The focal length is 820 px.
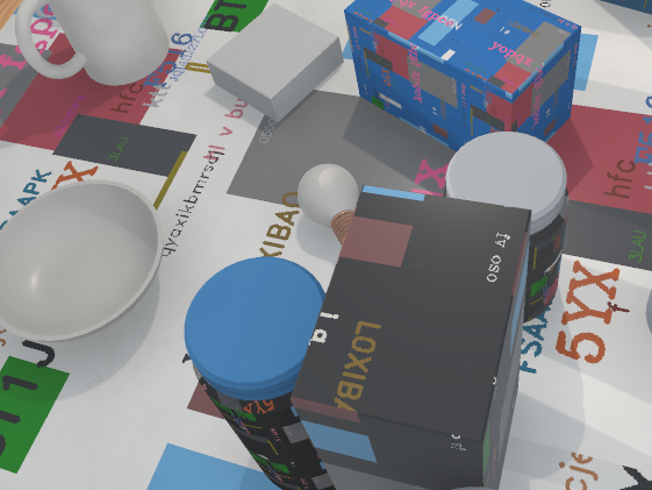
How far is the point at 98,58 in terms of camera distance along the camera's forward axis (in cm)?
59.1

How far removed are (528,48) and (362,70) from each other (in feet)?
0.394

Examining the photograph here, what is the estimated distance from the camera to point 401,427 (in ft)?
0.863

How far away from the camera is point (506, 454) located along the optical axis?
418 mm

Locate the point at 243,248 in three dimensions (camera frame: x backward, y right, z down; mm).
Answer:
(-514, -52, 2)

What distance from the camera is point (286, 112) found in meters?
0.567

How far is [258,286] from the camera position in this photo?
1.084 feet

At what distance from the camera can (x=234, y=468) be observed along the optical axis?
1.436 feet

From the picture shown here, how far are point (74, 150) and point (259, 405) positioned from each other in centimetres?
32.9

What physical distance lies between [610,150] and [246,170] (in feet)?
0.765

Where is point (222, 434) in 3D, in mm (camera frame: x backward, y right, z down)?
(-449, -56, 103)

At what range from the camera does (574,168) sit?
50.6 centimetres

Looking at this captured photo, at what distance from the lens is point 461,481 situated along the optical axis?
292 millimetres

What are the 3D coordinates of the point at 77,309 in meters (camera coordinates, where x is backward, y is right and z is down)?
(-0.505, -0.152, 0.039)

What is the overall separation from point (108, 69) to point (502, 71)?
297 mm

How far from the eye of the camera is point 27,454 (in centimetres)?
46.2

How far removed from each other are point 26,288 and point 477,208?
0.325 meters
